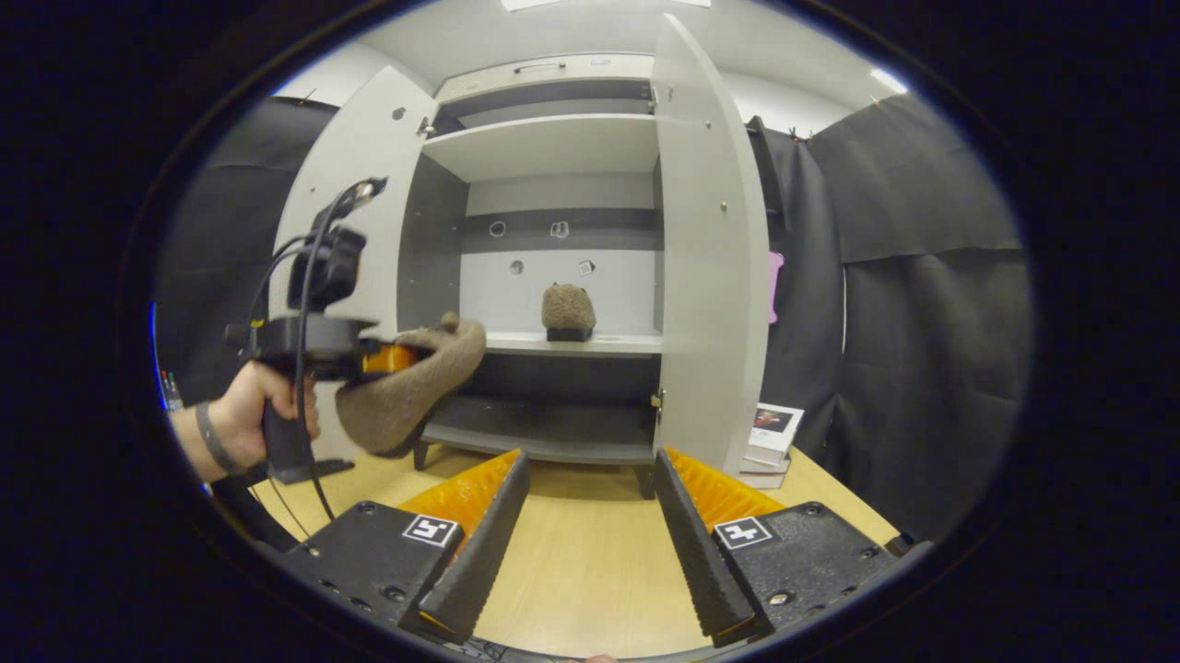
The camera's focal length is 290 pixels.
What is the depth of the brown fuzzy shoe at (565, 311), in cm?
38.7
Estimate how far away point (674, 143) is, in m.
0.296
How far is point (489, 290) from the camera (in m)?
0.703
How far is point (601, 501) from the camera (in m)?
0.436
